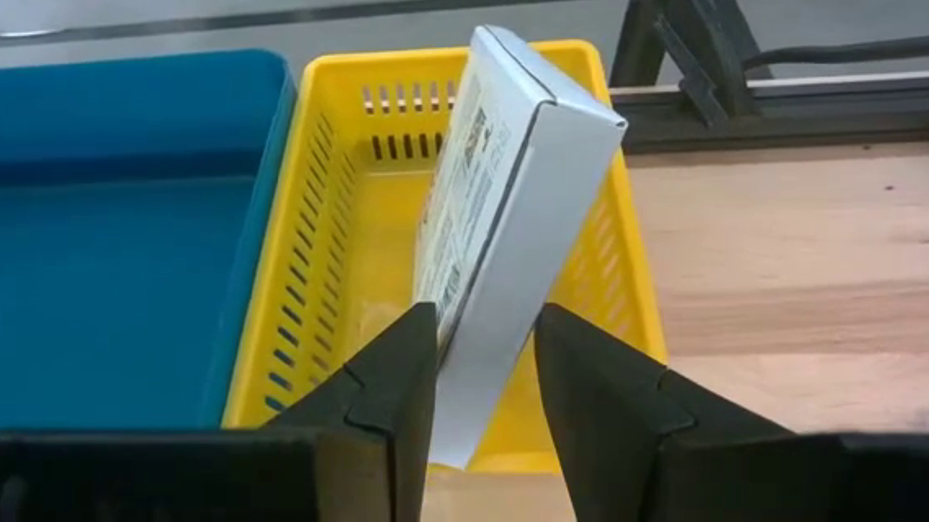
For the part of the small blue basket @ (x=95, y=167) to be kept by the crop, which half of the frame should be trimmed off, left or right?
Answer:
Right.
Suppose a camera move to centre the small blue basket @ (x=95, y=167) is too large. Which side of centre will the small blue basket @ (x=95, y=167) end up on, right or left?
Answer:
Right.
